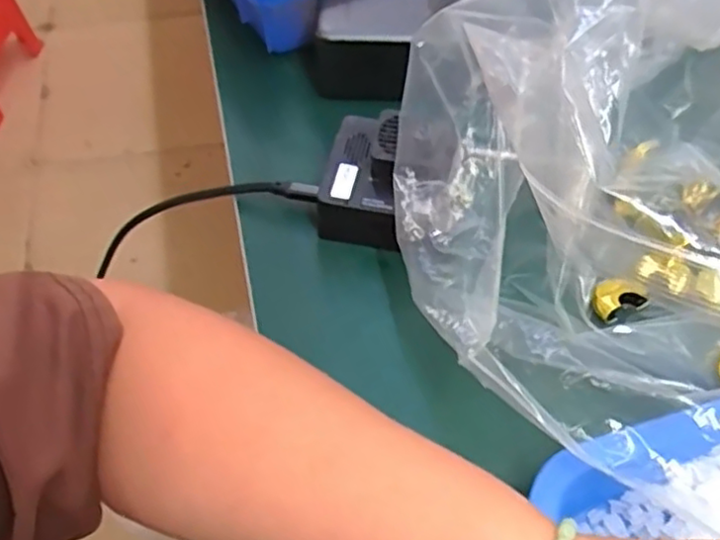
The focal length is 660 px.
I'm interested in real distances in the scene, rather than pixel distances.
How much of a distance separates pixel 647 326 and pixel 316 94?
10.12 inches

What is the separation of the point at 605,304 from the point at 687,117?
0.551 feet

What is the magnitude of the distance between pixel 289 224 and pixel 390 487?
20.1 centimetres

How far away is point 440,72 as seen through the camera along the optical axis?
319mm

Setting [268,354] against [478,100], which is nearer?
[268,354]

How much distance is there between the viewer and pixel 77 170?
4.564 ft

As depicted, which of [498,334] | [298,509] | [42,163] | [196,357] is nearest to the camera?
[298,509]

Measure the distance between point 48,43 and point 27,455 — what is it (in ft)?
5.35

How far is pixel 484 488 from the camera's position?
0.750 feet

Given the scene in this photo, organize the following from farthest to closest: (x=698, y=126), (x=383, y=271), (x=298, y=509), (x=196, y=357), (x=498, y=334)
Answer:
(x=698, y=126), (x=383, y=271), (x=498, y=334), (x=196, y=357), (x=298, y=509)

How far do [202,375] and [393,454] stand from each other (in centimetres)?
7.8

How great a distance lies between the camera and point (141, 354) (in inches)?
10.17

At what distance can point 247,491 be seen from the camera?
0.23 metres

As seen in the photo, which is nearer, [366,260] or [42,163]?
[366,260]

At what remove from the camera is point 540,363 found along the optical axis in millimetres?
300

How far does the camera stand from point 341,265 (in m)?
0.37

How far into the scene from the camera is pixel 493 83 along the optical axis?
25.8 centimetres

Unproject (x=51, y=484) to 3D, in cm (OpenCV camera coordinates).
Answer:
(-11.4, 7.9, 24.3)

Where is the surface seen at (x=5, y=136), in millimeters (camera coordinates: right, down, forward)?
(-780, -293, 1445)

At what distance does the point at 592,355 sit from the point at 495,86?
136 millimetres

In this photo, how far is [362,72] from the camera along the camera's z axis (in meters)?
0.42

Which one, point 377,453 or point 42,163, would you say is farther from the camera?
point 42,163

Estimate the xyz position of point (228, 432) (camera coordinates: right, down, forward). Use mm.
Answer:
(-48, 59, 240)
